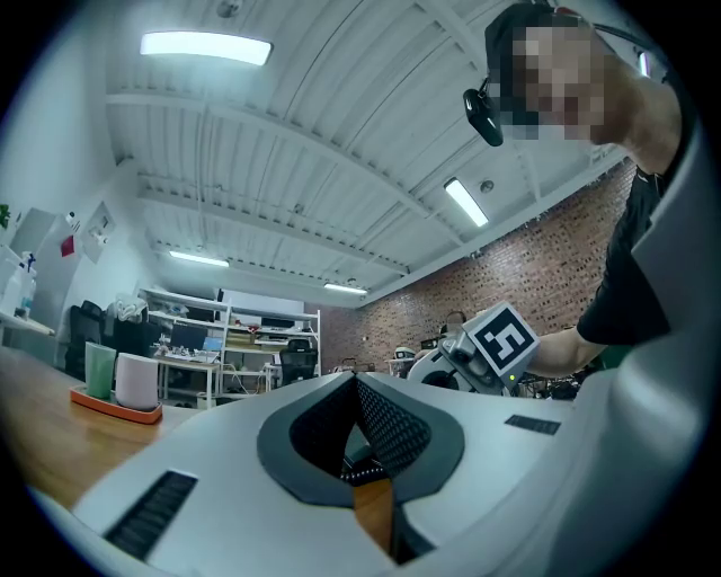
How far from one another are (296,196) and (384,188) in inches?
48.50

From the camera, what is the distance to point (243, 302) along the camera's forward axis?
14.086 ft

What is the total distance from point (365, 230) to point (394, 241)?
73.1 cm

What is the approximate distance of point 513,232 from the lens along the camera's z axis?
2654 mm

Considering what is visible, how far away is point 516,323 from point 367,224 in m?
2.962

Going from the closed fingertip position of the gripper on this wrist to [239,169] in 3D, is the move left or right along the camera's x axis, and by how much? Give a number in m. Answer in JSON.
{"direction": "left", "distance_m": 1.511}

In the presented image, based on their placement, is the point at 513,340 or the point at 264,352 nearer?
the point at 513,340

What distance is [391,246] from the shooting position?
351.0cm

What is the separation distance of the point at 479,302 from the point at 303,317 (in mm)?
3706

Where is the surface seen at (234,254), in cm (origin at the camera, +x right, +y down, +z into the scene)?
(-272.3, -72.7, 321.6)

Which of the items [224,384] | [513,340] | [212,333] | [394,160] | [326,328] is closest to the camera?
[513,340]

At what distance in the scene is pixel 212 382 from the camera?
2.123 m

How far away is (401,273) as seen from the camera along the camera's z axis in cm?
429.1

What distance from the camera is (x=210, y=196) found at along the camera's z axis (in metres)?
1.837

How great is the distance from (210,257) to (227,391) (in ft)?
8.304

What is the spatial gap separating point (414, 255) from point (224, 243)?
4.162 m

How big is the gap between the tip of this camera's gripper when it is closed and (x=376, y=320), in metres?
4.719

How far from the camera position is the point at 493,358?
0.148 metres

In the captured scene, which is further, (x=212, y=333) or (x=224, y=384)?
(x=212, y=333)

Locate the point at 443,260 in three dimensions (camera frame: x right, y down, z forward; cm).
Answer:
(193.1, -60.6, 364.7)

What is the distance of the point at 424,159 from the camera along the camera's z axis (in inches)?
69.98

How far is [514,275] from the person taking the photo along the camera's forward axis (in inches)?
100.33

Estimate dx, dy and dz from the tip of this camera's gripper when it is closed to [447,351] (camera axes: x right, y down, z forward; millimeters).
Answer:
(102, 26, 79)

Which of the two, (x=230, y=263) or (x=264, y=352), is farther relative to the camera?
(x=230, y=263)

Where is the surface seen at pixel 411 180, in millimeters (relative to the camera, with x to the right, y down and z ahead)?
(734, -1488, 2094)

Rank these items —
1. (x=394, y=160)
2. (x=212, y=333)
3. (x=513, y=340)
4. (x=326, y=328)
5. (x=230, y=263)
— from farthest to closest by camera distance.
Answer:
(x=326, y=328), (x=230, y=263), (x=212, y=333), (x=394, y=160), (x=513, y=340)

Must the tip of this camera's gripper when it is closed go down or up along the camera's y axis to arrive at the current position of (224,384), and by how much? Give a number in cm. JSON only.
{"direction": "down", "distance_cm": 173.7}
